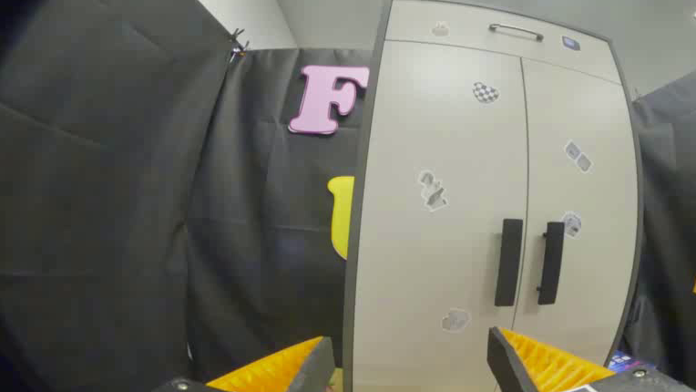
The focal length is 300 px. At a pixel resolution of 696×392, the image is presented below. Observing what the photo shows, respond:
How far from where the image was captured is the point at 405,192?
43.6 centimetres

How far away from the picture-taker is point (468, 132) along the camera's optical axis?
0.429 m

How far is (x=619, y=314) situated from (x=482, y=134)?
498mm

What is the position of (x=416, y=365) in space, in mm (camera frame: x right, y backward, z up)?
(100, -405, -325)

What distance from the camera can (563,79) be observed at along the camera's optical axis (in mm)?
410

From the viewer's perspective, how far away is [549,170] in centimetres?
39.9

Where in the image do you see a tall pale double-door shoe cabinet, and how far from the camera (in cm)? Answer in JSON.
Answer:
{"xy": [461, 161], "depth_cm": 42.7}

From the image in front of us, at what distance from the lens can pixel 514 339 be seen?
0.114 m

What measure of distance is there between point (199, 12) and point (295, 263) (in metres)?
1.143

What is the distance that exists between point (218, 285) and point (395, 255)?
738 millimetres

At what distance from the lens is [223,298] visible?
88.8cm

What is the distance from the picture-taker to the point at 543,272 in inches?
13.91

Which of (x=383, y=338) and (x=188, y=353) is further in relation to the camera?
(x=188, y=353)

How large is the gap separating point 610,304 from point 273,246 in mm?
937

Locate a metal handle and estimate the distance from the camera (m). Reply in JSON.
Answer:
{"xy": [515, 31], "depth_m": 0.439}

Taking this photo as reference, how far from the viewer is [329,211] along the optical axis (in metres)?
0.934

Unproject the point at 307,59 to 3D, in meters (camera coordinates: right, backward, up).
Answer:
(-0.195, -1.096, 0.639)

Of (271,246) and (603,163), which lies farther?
(271,246)

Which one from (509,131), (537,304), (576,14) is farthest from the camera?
(576,14)
